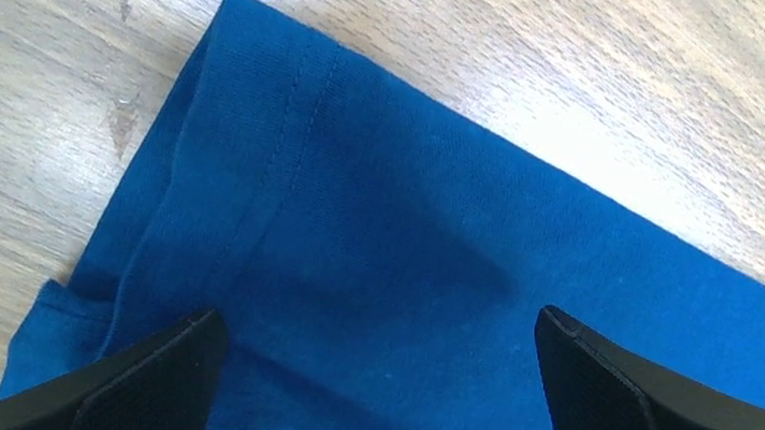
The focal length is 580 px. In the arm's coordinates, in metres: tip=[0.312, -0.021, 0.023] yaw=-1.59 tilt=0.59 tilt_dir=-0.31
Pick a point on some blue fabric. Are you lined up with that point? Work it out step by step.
Blue fabric: at (378, 247)
Where the gripper would land: (370, 305)
Offset right in the picture: about 0.002 m
Offset up in the picture: about 0.016 m
Picture right, in the arm's axes = (cos(yaw), sin(yaw)) = (cos(-1.59), sin(-1.59)) = (-0.019, -1.000)
Picture up, in the arm's axes = (-sin(yaw), cos(yaw)) = (1.000, -0.019)
Move = offset right * picture right + offset up * picture up = 0.002 * (-0.019, -1.000) + 0.016 * (1.000, -0.019) = (0.016, -0.002) m
New position = tip + move = (0.312, -0.021) + (0.016, -0.002) = (0.328, -0.023) m
Length of the move = sqrt(0.016^2 + (-0.002)^2) = 0.016 m
Lined up (within 0.02 m)? 0.016 < 0.02, so yes
